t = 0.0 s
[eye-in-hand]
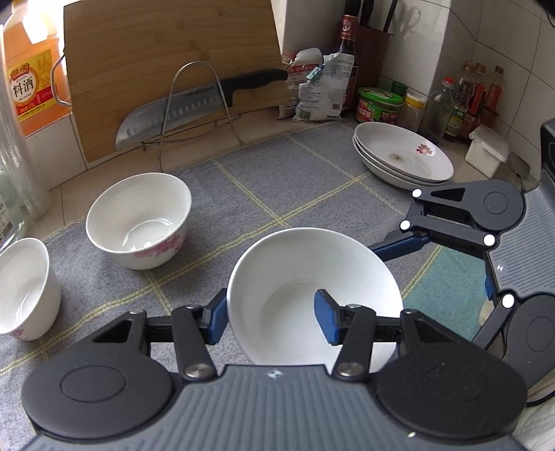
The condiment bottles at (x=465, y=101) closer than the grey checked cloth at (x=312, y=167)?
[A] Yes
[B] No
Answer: [B]
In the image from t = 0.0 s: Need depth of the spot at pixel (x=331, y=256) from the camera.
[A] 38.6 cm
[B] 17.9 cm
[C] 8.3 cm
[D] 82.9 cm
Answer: [B]
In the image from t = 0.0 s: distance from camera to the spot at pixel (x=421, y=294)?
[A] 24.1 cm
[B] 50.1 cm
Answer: [A]
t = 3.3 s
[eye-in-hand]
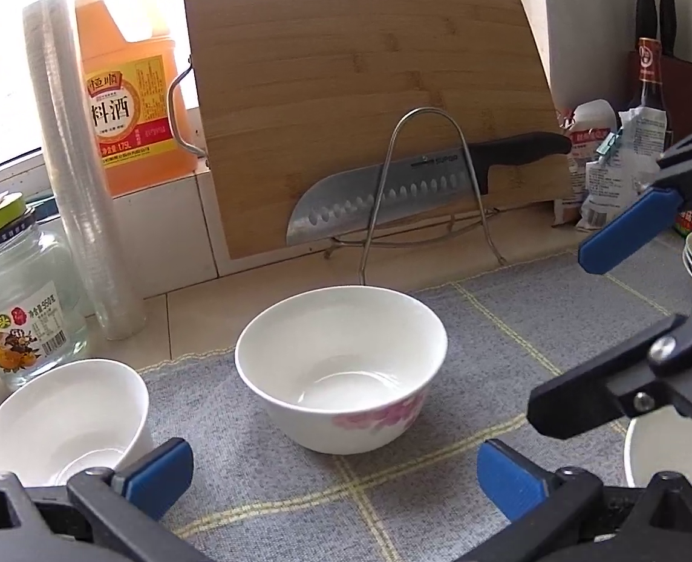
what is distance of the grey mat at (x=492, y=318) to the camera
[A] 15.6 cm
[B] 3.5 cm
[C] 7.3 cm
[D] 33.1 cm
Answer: [D]
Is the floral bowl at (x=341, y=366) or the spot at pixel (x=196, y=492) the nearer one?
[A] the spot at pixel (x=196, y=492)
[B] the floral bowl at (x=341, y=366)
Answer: [A]
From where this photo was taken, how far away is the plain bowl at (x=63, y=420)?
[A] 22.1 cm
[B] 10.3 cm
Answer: [A]
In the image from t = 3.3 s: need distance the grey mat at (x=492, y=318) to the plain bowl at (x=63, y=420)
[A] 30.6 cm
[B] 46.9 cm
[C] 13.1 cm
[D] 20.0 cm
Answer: [A]
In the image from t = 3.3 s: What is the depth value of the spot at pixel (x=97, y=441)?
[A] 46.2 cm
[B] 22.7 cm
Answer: [B]
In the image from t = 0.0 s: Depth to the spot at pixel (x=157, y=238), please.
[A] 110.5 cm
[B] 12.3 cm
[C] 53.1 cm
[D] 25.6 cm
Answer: [D]
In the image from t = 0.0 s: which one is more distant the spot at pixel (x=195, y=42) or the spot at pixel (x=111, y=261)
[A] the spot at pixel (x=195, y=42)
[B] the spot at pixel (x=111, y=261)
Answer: [A]
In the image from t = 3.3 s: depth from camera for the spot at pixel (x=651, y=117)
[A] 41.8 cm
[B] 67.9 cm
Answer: [A]
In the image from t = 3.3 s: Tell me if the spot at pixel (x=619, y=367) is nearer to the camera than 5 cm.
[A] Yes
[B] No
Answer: [B]
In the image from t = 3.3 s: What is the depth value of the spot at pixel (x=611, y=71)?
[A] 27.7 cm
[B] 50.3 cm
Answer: [B]
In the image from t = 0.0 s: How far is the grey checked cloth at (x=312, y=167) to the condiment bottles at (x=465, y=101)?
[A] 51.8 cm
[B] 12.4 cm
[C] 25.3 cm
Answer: [A]
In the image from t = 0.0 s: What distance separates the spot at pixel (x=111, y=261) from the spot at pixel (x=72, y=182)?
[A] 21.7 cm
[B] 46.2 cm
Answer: [A]
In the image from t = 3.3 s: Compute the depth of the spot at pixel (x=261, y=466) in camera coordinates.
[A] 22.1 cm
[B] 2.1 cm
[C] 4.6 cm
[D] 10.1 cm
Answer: [A]
